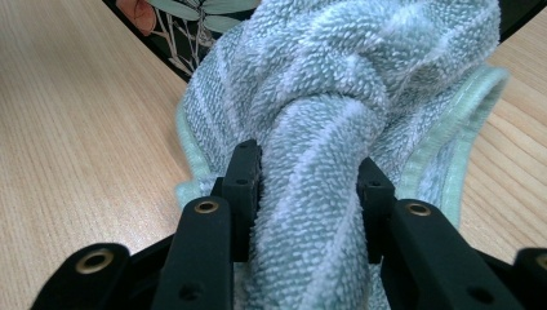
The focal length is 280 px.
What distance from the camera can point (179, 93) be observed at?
0.478 feet

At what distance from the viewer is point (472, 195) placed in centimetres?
11.5

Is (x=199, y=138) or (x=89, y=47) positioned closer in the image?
(x=199, y=138)

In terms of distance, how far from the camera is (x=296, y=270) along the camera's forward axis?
2.54 inches

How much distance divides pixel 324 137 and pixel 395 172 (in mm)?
39

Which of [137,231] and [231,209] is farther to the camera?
[137,231]

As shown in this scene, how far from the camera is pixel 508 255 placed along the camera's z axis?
104mm

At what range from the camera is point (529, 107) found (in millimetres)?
140

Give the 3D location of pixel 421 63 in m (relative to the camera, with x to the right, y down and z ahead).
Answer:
(0.045, -0.028, 0.086)

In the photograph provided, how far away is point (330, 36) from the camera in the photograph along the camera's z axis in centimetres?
8.3

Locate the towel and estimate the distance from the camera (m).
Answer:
(323,194), 0.073 m

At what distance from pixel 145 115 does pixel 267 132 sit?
0.250 ft

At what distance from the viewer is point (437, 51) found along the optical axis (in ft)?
0.281

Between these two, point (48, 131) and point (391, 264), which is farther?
point (48, 131)

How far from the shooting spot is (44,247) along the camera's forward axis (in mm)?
106

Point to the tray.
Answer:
(187, 20)

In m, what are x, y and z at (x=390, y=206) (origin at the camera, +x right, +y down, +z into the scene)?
(0.032, 0.014, 0.076)

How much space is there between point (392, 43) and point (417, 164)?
46 mm

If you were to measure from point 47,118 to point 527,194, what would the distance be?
222mm
